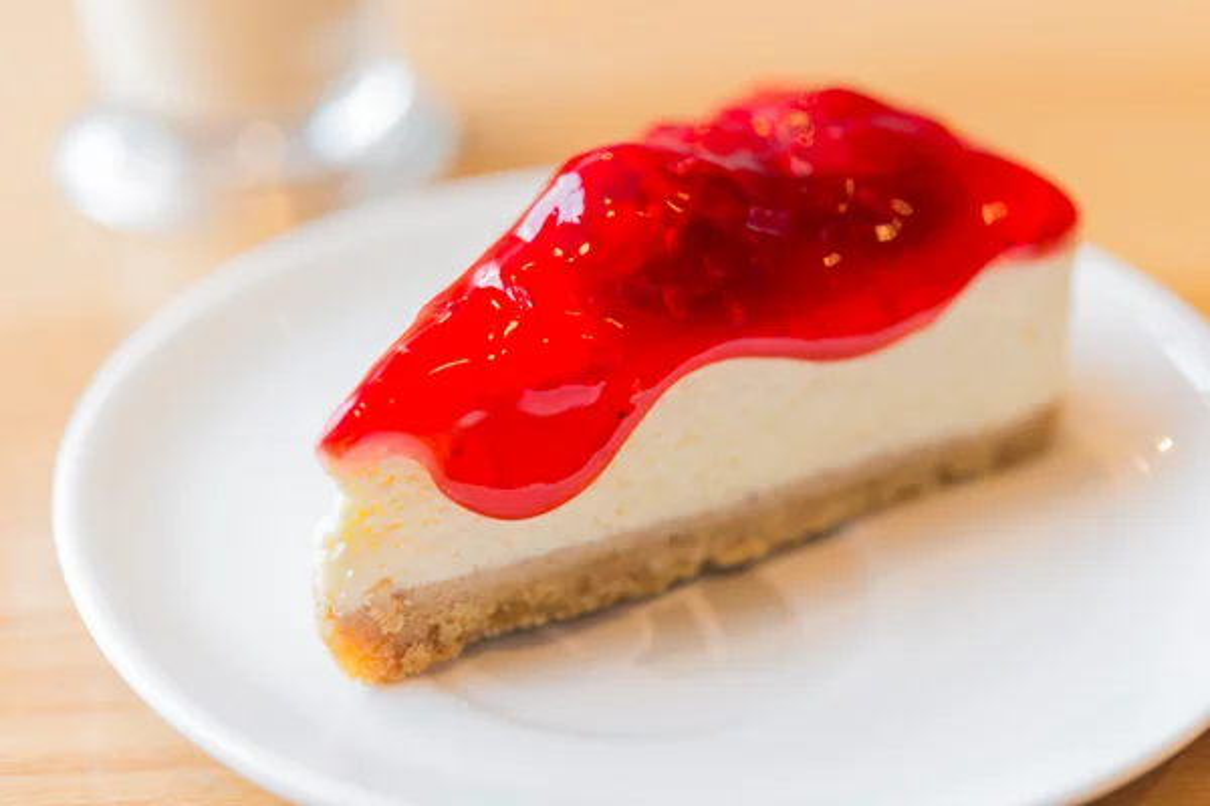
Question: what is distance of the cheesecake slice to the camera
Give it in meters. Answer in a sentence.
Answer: The distance from the camera to the cheesecake slice is 0.309 m.

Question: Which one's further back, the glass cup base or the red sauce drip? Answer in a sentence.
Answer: Between the red sauce drip and the glass cup base, the one that lies farther from the camera is the glass cup base.

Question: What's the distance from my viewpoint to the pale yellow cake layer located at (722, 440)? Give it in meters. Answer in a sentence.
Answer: The picture puts the pale yellow cake layer located at (722, 440) at a depth of 0.318 m.

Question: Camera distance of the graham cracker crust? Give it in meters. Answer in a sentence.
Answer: The range from the camera to the graham cracker crust is 0.318 m.

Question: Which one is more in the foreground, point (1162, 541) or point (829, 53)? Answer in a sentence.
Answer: When point (1162, 541) and point (829, 53) are compared by distance to the camera, the closer is point (1162, 541).

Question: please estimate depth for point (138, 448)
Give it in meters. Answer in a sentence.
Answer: Seen from the camera, point (138, 448) lies at a depth of 0.326 m.

